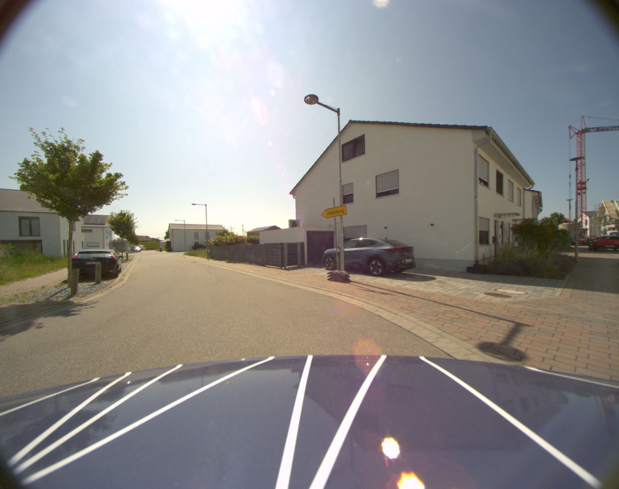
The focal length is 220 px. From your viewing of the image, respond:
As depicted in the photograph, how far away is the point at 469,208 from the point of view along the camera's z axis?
927 centimetres

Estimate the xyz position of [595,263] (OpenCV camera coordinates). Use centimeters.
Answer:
(1621, 95, 1237)

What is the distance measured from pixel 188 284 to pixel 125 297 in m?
2.17

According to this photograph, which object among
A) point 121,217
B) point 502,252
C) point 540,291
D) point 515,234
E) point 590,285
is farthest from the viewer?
point 121,217

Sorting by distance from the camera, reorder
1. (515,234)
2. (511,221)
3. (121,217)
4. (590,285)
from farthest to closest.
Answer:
(121,217)
(511,221)
(515,234)
(590,285)

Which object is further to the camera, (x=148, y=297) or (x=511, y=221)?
(x=511, y=221)

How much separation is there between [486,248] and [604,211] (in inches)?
2637

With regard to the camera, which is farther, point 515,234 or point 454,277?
point 515,234

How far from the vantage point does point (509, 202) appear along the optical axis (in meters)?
14.0

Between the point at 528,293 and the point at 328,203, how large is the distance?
457 inches

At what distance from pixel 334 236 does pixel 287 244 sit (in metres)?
4.06

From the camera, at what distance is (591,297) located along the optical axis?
5.88m

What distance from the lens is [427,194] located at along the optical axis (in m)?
10.6

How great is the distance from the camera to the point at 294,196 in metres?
19.1

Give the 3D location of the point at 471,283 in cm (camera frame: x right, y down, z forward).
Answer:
(581, 130, 785)

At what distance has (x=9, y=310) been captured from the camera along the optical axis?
19.9 feet

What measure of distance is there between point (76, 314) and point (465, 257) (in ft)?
44.6

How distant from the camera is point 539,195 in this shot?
22654 mm

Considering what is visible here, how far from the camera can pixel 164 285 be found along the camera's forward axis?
30.8 ft

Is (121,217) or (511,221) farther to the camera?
(121,217)

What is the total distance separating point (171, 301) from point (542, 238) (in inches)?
727

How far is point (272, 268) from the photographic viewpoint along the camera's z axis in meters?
13.2

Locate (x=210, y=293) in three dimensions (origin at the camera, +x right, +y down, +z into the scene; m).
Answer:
(-3.47, 1.63, 7.56)
